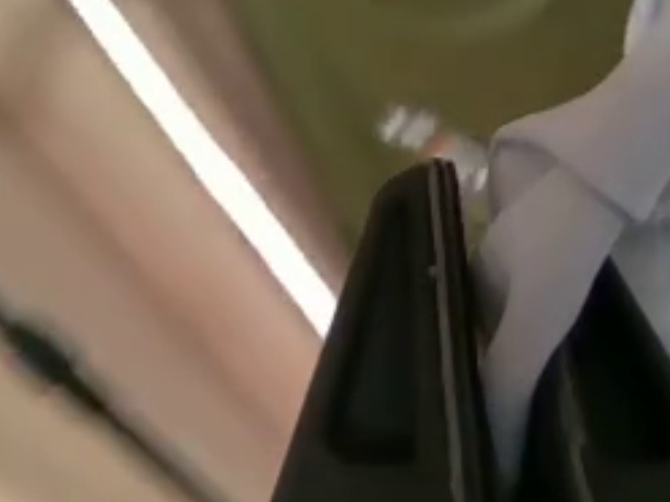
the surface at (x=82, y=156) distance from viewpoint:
77.2 centimeters
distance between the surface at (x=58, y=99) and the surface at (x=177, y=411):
41.7 centimeters
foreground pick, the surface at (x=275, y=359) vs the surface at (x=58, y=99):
The surface at (x=58, y=99)
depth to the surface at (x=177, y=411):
101.5 centimeters
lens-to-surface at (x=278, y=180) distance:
84.4 centimeters
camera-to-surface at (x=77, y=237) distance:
83.9 centimeters
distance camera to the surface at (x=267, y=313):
95.6 centimeters
